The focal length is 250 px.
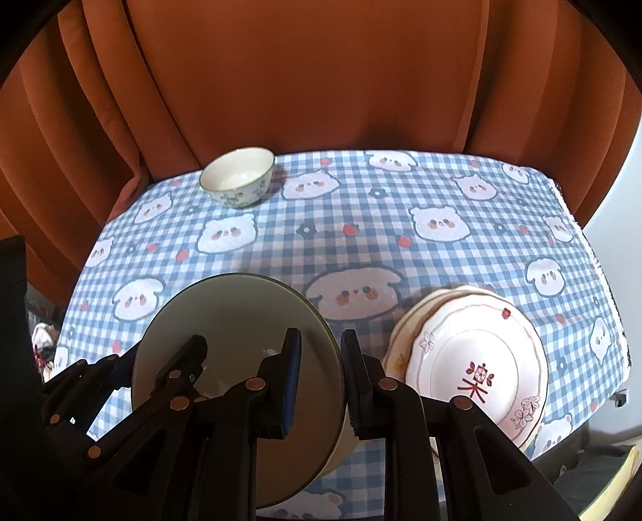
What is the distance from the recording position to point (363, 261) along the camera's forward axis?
0.323 metres

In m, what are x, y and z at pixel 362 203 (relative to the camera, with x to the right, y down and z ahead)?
(0.070, -0.116, 0.385)

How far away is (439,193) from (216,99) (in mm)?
450

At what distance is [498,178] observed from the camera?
422 millimetres

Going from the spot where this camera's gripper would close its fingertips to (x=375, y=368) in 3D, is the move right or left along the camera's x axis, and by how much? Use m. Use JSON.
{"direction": "right", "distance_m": 0.020}

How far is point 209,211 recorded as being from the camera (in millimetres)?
403

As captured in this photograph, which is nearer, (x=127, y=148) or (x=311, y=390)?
(x=311, y=390)

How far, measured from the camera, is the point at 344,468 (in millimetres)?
190

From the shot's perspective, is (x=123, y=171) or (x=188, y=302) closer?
(x=188, y=302)

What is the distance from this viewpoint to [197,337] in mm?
132

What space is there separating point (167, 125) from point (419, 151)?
0.526 meters

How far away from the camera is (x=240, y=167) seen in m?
0.391

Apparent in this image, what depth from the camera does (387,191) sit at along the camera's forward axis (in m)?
0.400

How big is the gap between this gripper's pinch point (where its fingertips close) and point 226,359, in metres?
0.058

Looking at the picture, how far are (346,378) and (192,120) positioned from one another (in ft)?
1.705

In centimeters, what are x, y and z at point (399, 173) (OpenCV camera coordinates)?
(15.5, -19.7, 43.1)

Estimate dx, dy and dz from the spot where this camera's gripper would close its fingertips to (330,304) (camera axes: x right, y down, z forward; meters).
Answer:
(0.013, -0.002, 0.163)

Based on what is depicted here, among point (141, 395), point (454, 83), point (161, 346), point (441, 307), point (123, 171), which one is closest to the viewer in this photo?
point (141, 395)

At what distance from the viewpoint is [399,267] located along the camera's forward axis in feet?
1.031

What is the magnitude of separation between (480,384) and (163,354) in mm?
280

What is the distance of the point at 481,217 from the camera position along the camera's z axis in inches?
14.21

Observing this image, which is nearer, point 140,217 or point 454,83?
point 454,83

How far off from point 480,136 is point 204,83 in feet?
1.929

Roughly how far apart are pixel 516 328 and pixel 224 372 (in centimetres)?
28.5

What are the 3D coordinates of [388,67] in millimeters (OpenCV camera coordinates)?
(121, -363, 306)

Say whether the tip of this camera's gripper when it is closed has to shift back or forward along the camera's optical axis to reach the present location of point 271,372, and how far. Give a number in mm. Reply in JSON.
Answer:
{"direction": "back", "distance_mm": 46}

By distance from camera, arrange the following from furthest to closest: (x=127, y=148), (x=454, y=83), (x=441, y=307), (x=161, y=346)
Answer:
(x=127, y=148), (x=454, y=83), (x=441, y=307), (x=161, y=346)
